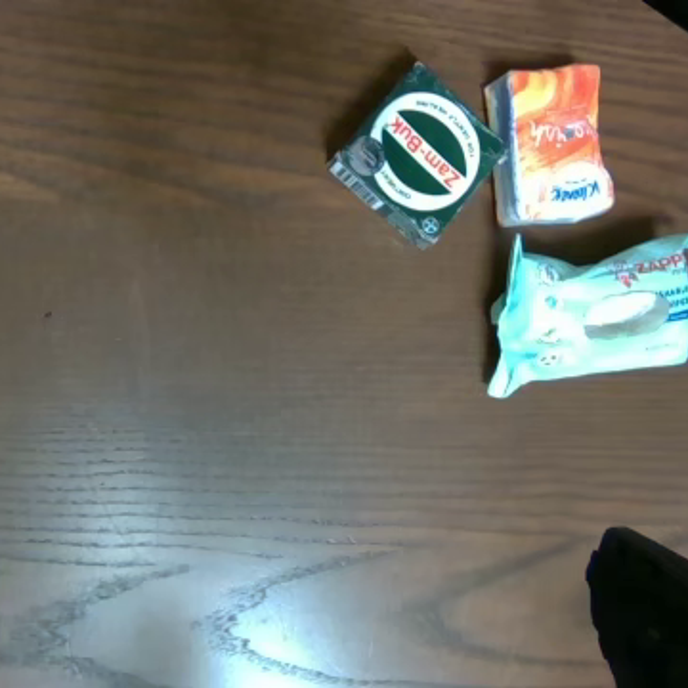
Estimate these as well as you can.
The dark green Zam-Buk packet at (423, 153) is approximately 6.1 centimeters in width.
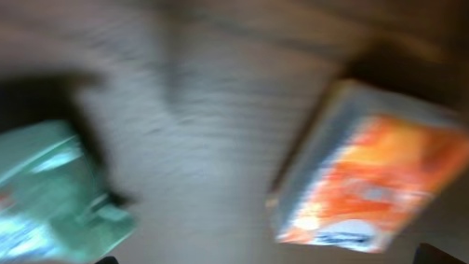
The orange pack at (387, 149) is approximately 5.5 centimeters in width.
